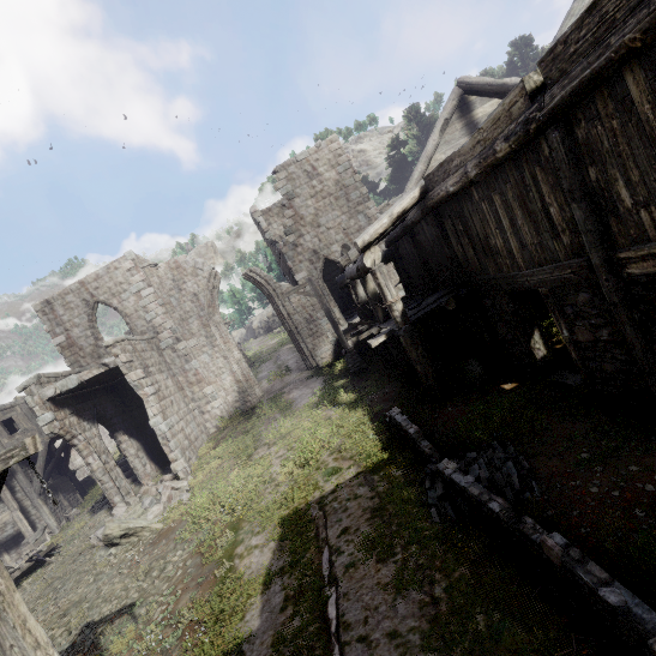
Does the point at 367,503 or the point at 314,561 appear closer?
the point at 314,561

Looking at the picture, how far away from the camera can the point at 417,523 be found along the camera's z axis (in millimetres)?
6681

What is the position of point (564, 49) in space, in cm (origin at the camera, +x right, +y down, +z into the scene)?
(301, -355, 522)

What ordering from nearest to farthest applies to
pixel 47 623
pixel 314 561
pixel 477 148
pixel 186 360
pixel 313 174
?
pixel 314 561 → pixel 477 148 → pixel 47 623 → pixel 186 360 → pixel 313 174

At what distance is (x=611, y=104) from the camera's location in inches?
197

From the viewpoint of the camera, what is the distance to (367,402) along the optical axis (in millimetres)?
13097

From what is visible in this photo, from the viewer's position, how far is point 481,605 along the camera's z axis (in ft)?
15.6

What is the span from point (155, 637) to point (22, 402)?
69.4ft

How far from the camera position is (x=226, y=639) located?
6119mm

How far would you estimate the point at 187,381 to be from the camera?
2064 cm

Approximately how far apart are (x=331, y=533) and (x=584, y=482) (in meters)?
4.55

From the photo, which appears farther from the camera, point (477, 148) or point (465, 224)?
point (465, 224)

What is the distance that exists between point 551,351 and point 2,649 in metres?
10.7

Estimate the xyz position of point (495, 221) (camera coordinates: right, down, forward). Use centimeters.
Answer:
(351, -223, 834)

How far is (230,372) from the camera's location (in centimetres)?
2133

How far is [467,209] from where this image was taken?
9183mm

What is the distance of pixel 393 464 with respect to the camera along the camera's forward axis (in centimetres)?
890

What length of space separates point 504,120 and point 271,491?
32.7 ft

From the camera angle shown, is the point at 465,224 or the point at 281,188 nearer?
the point at 465,224

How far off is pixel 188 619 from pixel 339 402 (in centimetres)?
851

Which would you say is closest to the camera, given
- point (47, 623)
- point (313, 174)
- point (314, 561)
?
point (314, 561)

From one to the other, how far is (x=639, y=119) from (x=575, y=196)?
1.27 m

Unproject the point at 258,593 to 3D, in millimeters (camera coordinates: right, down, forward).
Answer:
(-1310, 4958, 6888)
